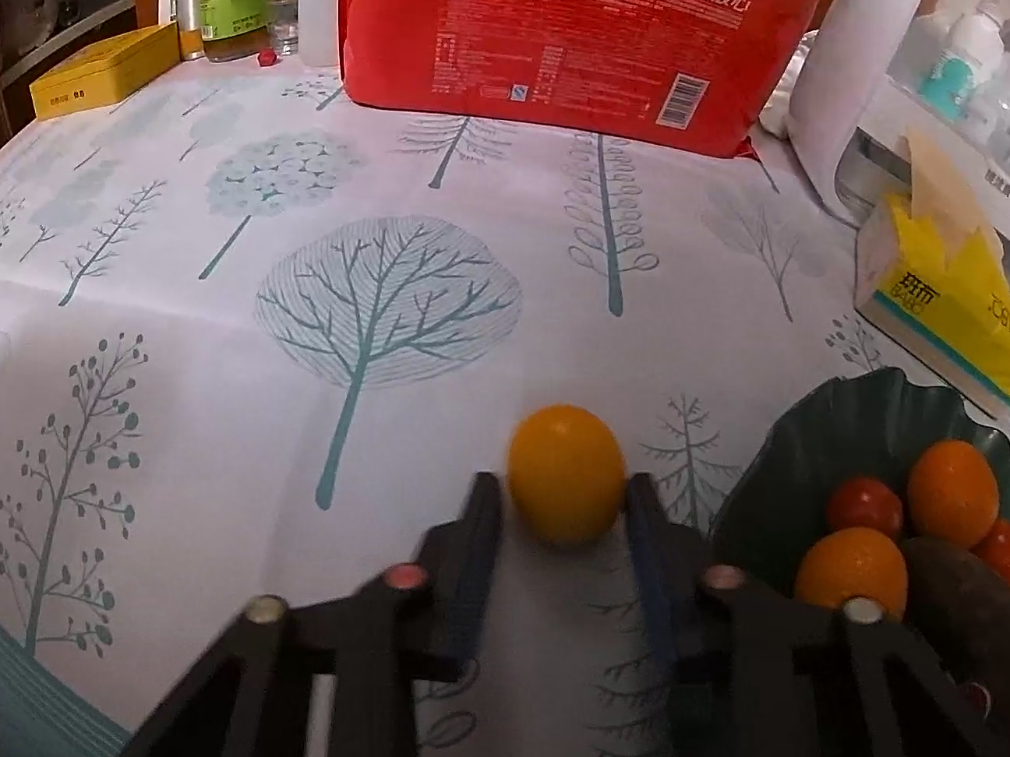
Distance, the yellow tissue box at (942, 301) to the tree-print tablecloth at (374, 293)?
A) 27.3 centimetres
B) 42.6 centimetres
A
Test: the yellow-orange round fruit width greater than 6 centimetres?
A) No
B) Yes
A
Can you tell me which is farther away, the tree-print tablecloth or the yellow-orange round fruit?
A) the tree-print tablecloth
B) the yellow-orange round fruit
A
How far away does the dark green wavy bowl sit from the point where this was shot?
A) 3.0 centimetres
B) 1.5 centimetres
C) 6.0 centimetres
D) 12.0 centimetres
D
